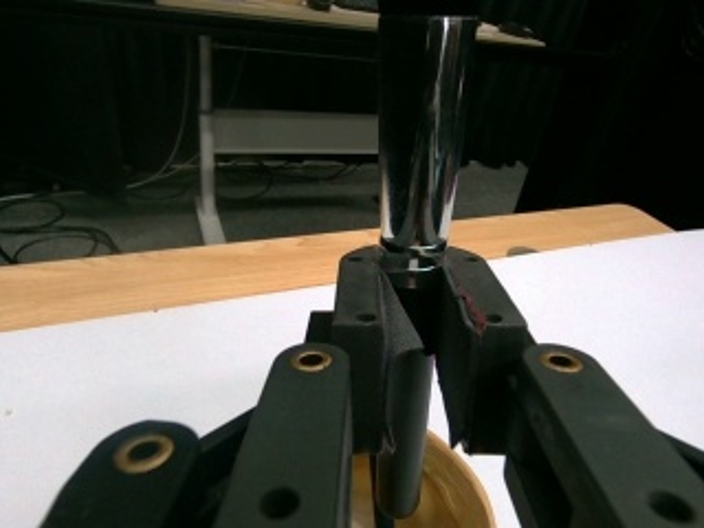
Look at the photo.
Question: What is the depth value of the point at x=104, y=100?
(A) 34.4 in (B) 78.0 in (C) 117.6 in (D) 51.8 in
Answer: D

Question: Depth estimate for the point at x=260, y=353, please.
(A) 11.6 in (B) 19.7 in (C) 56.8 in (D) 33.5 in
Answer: A

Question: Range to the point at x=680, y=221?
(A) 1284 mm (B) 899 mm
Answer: A

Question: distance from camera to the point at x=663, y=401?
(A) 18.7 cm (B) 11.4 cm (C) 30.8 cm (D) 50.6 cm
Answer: C

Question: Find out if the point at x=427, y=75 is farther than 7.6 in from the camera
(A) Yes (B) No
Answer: B

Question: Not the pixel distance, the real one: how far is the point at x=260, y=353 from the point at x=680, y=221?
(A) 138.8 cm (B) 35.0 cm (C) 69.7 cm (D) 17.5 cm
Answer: A

